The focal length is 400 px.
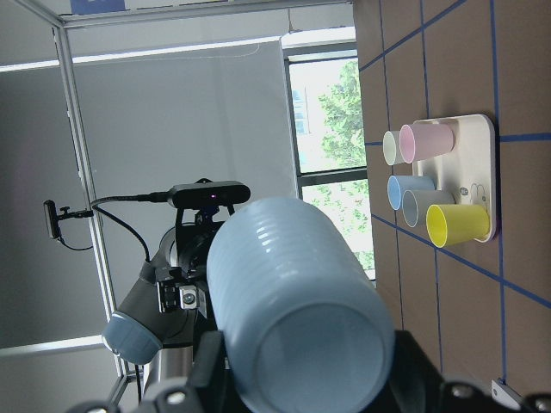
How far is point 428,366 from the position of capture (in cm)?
12.3

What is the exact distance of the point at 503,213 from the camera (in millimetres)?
647

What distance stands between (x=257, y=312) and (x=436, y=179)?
0.816m

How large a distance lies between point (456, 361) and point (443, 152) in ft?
1.544

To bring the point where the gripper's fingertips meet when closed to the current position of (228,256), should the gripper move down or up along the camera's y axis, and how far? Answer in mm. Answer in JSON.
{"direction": "up", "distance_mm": 39}

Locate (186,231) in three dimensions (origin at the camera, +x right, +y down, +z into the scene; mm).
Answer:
(-102, 30, 430)

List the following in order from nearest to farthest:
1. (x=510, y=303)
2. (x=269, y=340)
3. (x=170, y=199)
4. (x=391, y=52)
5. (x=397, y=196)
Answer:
(x=269, y=340), (x=170, y=199), (x=510, y=303), (x=397, y=196), (x=391, y=52)

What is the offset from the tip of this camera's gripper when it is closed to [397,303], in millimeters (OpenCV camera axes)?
(354, 252, 1086)

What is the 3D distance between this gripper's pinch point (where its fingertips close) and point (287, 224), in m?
0.052

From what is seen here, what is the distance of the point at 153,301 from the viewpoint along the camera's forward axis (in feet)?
1.619

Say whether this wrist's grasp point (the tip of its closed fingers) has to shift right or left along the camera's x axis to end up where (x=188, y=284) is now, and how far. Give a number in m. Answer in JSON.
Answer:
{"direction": "left", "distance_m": 0.091}

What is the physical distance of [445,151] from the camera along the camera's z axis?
775mm

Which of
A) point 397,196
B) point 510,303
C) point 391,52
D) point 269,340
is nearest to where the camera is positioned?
point 269,340

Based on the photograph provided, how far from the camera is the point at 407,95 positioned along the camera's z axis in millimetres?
953

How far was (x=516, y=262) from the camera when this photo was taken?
0.629 m

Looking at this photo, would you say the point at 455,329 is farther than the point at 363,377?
Yes

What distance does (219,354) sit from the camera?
0.438 ft

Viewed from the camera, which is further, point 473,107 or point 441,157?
point 441,157

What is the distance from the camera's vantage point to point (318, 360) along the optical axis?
131 millimetres

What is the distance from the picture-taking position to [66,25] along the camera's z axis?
4.140ft

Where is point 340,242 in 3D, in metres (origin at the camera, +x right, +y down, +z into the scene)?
(0.024, 0.015, 0.161)

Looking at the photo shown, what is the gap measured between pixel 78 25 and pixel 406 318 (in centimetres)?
137.0

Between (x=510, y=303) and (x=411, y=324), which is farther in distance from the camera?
(x=411, y=324)

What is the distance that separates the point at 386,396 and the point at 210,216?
0.317m

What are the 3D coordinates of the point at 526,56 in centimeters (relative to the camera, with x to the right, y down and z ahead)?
(33.9, -20.4, 54.6)

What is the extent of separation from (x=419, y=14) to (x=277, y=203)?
32.14 inches

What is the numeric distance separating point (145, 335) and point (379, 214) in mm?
962
